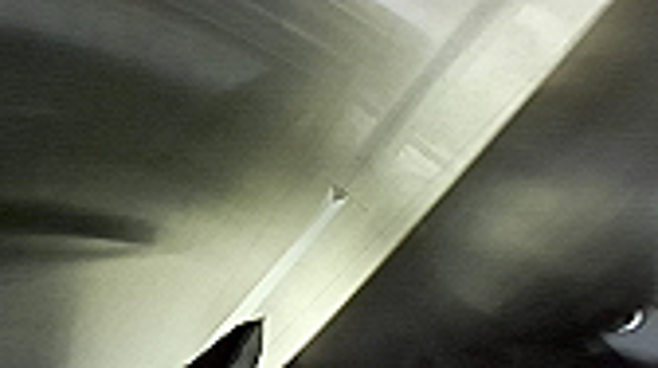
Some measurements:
I'm checking: the point at column 205, row 99 further than 4 centimetres from the camera? Format: JSON
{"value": true}
distance camera the point at column 166, row 80
(in cm) No need to be exact. Format: JSON
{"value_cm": 8}
How far away from the viewer does the point at column 240, row 138 sit? (in cm) No need to be exact. Format: JSON
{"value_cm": 11}
